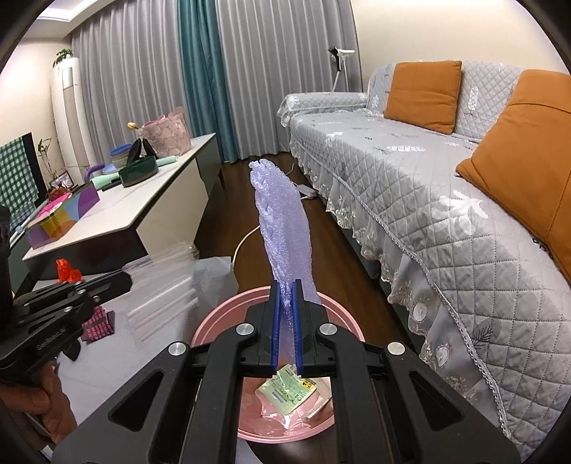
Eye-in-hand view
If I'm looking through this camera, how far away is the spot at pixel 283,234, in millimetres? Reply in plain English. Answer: From the lens, the spot at pixel 283,234 is about 128 mm away.
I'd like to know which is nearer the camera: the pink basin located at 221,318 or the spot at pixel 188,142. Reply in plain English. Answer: Between the pink basin located at 221,318 and the spot at pixel 188,142, the one more in the foreground is the pink basin located at 221,318.
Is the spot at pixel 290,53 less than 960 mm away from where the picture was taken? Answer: No.
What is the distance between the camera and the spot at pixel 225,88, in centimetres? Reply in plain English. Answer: From where the picture was taken, the spot at pixel 225,88 is about 166.1 cm away.
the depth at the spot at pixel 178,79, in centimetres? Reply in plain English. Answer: From the lens, the spot at pixel 178,79 is about 151.8 cm away.
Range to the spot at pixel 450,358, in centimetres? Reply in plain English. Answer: Seen from the camera, the spot at pixel 450,358 lies at a depth of 24.1 cm.
